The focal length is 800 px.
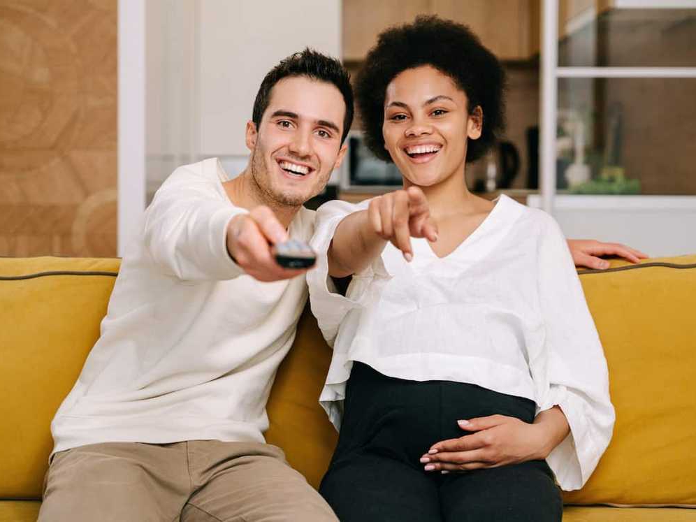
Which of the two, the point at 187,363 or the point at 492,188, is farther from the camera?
the point at 492,188

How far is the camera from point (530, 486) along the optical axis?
119cm

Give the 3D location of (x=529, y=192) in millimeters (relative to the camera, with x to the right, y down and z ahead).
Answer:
(1025, -387, 4528)

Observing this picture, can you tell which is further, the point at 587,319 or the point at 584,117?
the point at 584,117

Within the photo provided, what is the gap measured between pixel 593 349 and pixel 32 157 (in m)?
2.33

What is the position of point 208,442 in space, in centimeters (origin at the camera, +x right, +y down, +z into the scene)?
(-23, 30, 132)

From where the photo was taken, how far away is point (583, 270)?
1.56 m

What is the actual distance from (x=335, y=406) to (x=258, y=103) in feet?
1.92

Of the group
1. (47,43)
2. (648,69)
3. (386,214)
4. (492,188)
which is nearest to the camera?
(386,214)

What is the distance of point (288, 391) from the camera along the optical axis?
1.49 meters

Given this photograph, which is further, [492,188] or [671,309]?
[492,188]

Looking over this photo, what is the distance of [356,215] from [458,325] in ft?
0.89

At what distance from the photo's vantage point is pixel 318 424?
1483 millimetres

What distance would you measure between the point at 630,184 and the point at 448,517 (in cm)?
266

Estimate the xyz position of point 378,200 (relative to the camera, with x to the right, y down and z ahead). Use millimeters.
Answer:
(41, -83, 1093)

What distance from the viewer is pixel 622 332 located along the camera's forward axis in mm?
1474

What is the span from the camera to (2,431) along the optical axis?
1.44m

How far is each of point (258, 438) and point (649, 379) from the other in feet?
2.34

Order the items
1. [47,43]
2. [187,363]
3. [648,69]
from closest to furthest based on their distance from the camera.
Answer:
[187,363] → [47,43] → [648,69]

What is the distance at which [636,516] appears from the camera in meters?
1.36

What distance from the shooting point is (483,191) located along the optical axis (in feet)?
16.3

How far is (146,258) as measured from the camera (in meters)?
1.36

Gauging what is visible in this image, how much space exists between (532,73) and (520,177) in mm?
702
